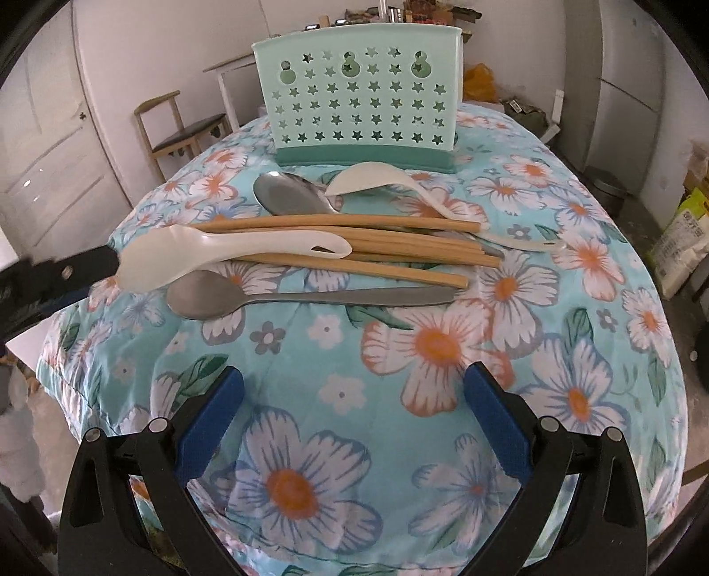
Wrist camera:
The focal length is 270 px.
- the mint-green utensil holder near (361, 107) z-depth (inches): 7.9
- further back: the tabletop near (443, 346) or the wooden chair near (177, 129): wooden chair
- the spot at pixel (185, 163) vs the spot at pixel (508, 400) farther: spot at pixel (185, 163)
